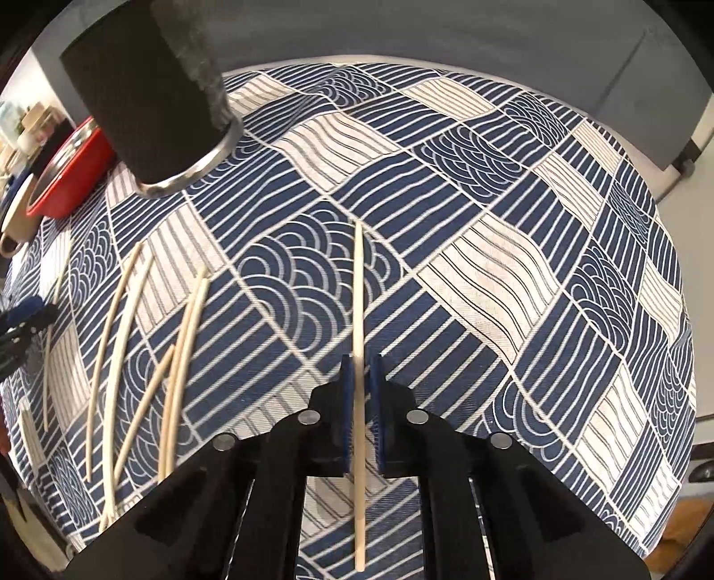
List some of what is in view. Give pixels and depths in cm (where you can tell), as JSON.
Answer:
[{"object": "loose chopsticks", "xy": [119, 348]}, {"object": "patterned tablecloth", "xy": [490, 250], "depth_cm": 15.1}]

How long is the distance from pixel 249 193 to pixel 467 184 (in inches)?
5.95

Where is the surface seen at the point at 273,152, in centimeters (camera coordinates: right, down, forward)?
(-6.3, -11.0, 18.2)

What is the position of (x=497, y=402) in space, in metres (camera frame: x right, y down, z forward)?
(0.073, 0.054, 0.120)

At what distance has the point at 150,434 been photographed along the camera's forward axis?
113 millimetres

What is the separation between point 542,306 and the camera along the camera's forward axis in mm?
139

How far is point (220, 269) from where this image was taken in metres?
0.148

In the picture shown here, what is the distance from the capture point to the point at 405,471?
0.066 metres

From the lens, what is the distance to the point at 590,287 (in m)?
0.143

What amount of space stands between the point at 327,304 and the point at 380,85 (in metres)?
0.239

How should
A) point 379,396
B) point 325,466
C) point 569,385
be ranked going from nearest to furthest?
point 325,466, point 379,396, point 569,385

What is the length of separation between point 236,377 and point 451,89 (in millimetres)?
326

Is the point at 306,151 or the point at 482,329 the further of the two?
the point at 306,151

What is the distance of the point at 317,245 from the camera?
0.153m

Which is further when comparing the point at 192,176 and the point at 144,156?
the point at 192,176

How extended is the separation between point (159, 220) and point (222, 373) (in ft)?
0.436

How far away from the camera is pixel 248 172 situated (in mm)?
175

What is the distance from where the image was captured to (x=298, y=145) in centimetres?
18.3
